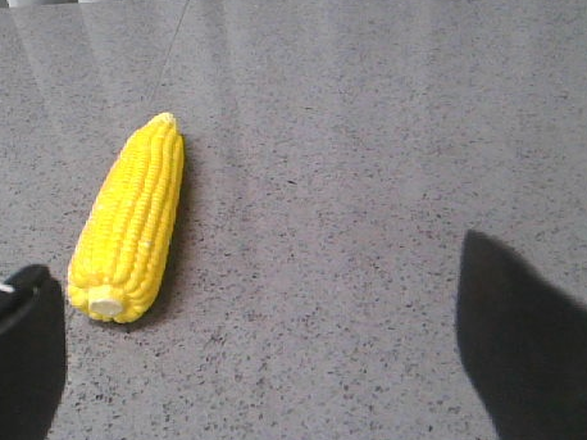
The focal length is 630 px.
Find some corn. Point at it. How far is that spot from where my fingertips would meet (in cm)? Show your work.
Where the fingertips would meet: at (268, 306), depth ≈ 11.7 cm
Corn: at (118, 262), depth ≈ 32.8 cm
Ahead = object depth - fingertip depth = 32.8 - 11.7 = 21.1 cm
Right of the fingertips ≈ -7.3 cm
Down from the fingertips ≈ 3.5 cm
Straight-line distance = √(ahead² + right² + down²) = √(21.1² + (-7.3)² + 3.5²) = 22.6 cm
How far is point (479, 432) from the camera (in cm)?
28.2
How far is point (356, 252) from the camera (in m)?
0.378
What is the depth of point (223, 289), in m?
0.364
